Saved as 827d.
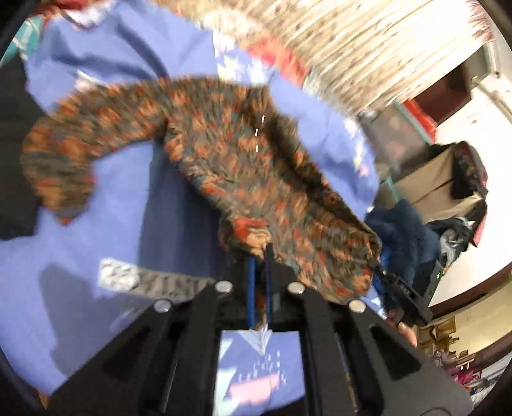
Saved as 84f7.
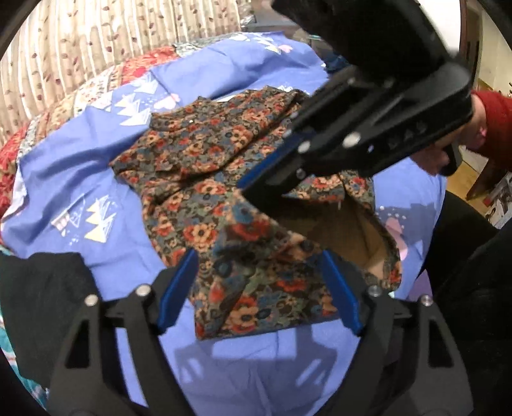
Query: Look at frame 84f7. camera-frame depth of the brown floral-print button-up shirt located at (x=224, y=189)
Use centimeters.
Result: 29 centimetres.
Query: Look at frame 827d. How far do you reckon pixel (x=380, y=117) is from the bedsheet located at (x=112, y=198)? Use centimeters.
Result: 168 centimetres.
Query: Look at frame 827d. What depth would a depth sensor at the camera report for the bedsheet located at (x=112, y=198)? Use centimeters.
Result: 22 centimetres.
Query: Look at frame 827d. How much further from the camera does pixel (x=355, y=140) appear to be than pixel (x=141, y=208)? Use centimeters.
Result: 47 centimetres.
